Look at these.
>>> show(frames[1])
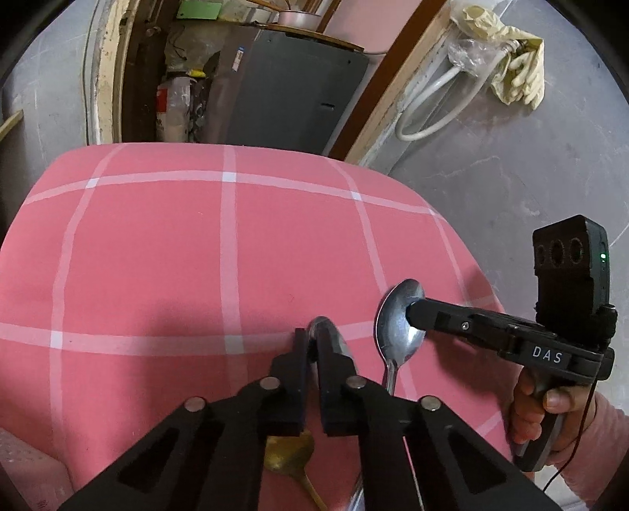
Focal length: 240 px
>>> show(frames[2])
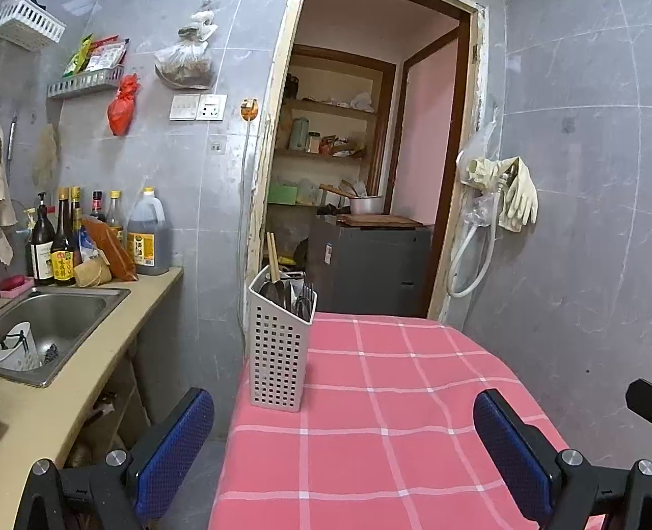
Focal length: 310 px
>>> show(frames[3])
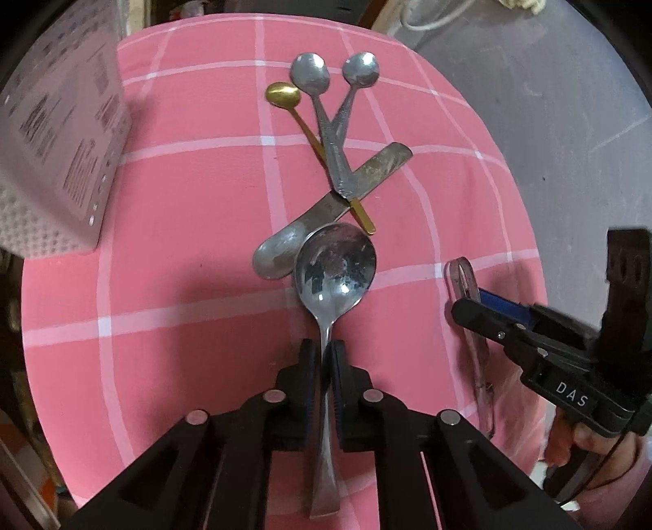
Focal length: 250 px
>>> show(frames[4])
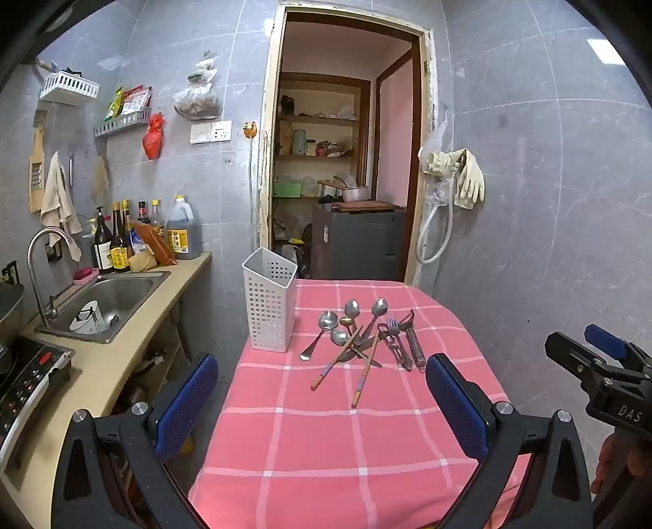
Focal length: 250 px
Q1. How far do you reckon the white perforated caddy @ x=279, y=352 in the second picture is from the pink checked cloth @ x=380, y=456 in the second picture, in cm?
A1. 17.6

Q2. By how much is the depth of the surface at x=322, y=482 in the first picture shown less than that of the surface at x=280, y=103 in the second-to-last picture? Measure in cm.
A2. 6.2

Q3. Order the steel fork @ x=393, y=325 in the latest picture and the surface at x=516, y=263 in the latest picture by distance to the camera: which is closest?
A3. steel fork @ x=393, y=325 in the latest picture

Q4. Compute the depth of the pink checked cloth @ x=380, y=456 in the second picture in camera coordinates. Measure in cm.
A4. 31.3

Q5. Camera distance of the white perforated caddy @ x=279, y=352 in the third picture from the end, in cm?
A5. 37.0

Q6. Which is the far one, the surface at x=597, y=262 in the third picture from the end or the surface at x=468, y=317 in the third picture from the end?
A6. surface at x=468, y=317 in the third picture from the end

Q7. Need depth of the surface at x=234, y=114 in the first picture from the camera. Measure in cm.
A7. 72.0

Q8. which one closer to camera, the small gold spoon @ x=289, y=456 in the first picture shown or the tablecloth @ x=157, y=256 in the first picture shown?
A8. small gold spoon

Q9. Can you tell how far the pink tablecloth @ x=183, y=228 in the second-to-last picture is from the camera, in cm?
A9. 11.5

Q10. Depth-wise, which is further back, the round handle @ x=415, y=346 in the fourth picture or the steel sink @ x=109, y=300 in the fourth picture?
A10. steel sink

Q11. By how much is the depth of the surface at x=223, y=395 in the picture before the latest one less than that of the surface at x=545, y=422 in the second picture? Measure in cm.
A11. 26.6

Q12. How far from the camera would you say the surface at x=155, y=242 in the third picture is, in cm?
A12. 10.9

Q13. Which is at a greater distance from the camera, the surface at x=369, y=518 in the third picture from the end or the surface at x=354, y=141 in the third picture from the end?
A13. surface at x=354, y=141 in the third picture from the end

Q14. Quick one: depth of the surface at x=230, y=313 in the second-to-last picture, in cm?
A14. 11.2

